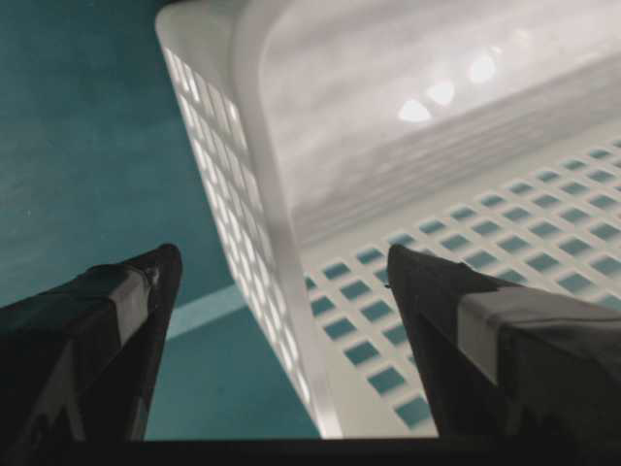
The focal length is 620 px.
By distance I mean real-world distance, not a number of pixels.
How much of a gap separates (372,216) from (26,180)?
145 mm

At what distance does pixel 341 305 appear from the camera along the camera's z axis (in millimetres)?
238

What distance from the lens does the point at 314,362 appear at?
0.492 feet

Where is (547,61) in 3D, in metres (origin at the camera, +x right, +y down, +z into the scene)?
(0.117, -0.079, 0.290)

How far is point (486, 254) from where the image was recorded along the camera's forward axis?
250 mm

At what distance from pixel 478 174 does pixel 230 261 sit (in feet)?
0.43

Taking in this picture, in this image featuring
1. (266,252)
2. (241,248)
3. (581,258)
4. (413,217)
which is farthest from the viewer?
(413,217)

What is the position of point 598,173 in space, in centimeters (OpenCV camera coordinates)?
(13.8, -2.6, 28.5)

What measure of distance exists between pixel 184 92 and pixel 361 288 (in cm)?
10.2

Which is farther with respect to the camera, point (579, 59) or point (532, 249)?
point (579, 59)

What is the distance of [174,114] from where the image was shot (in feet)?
0.75

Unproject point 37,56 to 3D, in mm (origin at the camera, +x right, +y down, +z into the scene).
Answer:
(-87, -57, 203)

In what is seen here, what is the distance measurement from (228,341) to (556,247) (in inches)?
5.69

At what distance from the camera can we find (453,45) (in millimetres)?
265

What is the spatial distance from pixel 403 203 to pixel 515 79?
0.08 m

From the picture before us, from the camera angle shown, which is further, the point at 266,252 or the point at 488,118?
the point at 488,118

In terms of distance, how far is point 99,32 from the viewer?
0.684ft

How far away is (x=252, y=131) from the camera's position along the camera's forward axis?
11.9cm

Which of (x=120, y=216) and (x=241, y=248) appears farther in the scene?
(x=120, y=216)

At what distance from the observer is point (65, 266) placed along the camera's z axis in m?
0.23

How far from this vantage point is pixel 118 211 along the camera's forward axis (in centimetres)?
23.5

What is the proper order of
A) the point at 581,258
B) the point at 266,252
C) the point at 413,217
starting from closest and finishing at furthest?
the point at 266,252 → the point at 581,258 → the point at 413,217

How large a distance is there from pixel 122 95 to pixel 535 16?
0.605 ft
